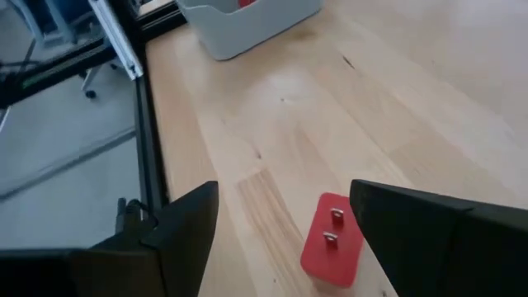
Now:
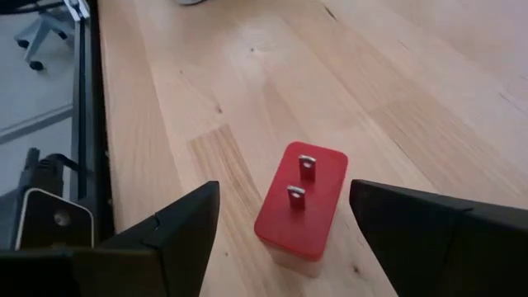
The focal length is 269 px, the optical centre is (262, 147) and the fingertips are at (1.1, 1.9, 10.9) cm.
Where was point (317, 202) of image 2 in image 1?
[346, 242]
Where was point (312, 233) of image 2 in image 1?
[343, 266]
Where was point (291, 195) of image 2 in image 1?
[327, 238]
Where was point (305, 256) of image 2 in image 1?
[339, 284]
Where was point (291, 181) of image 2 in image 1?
[326, 226]
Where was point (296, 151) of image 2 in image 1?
[328, 201]
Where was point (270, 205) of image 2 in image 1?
[310, 244]
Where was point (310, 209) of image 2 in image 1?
[341, 249]
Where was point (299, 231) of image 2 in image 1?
[333, 264]
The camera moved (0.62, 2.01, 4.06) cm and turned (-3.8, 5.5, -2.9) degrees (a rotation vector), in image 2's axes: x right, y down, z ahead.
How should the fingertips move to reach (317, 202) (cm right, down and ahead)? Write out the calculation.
In image 1: (346, 242)
Lens distortion: small
Without the rotation = (346, 242) rotated by (3.8, -5.5, 2.9) degrees = (313, 224)
Disparity in y = 224 - 202 = 22 px
Pixels from centre = 224 - 147 = 77 px
Depth = (focal length * move down - pixels from centre * move ahead) / disparity = (269 * 2.01 - 77 * 4.06) / 22 = (540.69 - 312.62) / 22 = 228.07 / 22 = 10.4 cm
Right of the camera = (x - centre x) * depth / focal length = (317 - 262) * 10.4 / 269 = 2.1 cm
Down from the camera = (y - centre y) * depth / focal length = (202 - 147) * 10.4 / 269 = 2.1 cm
Offset = (right, down, depth) - fingertips = (2.1, 2.1, 10.4) - (1.1, 1.9, 10.9) = (1.0, 0.2, -0.5) cm
Between the fingers? yes
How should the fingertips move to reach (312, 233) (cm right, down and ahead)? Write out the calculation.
In image 1: (343, 266)
Lens distortion: small
Without the rotation = (343, 266) rotated by (3.8, -5.5, 2.9) degrees = (308, 246)
Disparity in y = 246 - 233 = 13 px
Pixels from centre = 246 - 147 = 99 px
Depth = (focal length * move down - pixels from centre * move ahead) / disparity = (269 * 2.01 - 99 * 4.06) / 13 = (540.69 - 401.94) / 13 = 138.75 / 13 = 10.7 cm
Right of the camera = (x - centre x) * depth / focal length = (312 - 262) * 10.7 / 269 = 2.0 cm
Down from the camera = (y - centre y) * depth / focal length = (233 - 147) * 10.7 / 269 = 3.4 cm
Offset = (right, down, depth) - fingertips = (2.0, 3.4, 10.7) - (1.1, 1.9, 10.9) = (0.9, 1.5, -0.2) cm
Between the fingers? maybe
